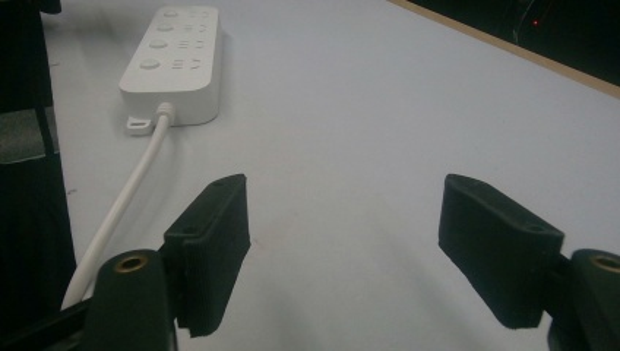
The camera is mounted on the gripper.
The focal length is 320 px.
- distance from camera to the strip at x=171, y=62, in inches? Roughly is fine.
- 11 inches
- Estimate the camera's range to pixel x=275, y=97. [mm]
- 296 millimeters
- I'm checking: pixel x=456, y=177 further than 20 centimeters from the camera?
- no
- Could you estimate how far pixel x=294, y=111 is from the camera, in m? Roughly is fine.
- 0.28 meters
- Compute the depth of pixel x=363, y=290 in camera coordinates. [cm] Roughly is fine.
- 16 centimeters
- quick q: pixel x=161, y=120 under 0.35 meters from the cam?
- yes
